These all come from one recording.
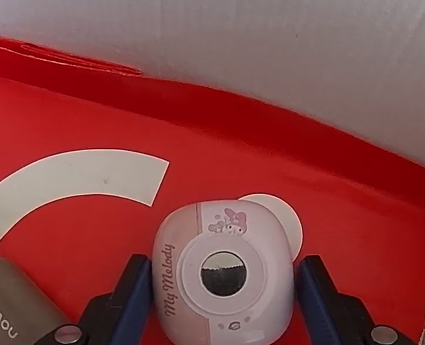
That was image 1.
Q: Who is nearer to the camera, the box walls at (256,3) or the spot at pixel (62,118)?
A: box walls at (256,3)
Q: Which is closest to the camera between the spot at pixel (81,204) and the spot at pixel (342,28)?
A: spot at pixel (342,28)
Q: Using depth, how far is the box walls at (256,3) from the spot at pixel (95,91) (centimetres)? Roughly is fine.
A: 8
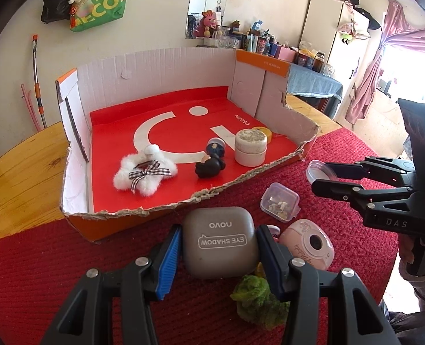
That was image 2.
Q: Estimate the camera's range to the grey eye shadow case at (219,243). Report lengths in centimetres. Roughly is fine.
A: 10
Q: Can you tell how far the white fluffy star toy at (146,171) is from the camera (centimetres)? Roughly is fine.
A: 15
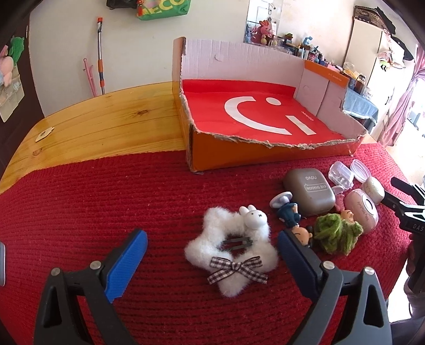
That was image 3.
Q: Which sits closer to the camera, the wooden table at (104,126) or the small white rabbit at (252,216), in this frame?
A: small white rabbit
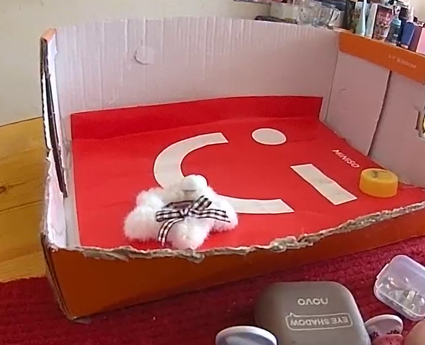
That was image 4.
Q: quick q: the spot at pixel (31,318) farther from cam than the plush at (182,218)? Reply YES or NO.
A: NO.
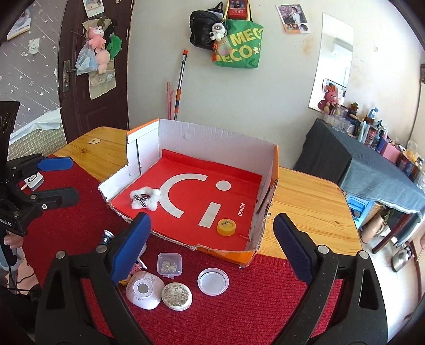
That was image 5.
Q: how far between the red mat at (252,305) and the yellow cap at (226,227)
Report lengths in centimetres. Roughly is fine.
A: 13
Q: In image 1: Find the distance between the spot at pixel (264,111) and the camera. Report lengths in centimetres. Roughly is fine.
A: 12
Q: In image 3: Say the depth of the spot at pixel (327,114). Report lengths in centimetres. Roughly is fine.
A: 26
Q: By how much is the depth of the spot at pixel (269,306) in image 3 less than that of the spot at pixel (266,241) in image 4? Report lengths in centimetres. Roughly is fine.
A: 12
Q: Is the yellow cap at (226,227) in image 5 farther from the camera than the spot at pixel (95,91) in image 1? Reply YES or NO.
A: YES.
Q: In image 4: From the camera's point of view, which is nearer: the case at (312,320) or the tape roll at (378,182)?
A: case
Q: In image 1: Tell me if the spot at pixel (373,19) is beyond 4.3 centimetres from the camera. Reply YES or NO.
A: YES.
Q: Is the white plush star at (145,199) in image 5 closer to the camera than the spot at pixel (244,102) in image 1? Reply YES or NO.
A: NO.
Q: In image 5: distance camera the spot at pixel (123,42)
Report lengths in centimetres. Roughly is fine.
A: 108
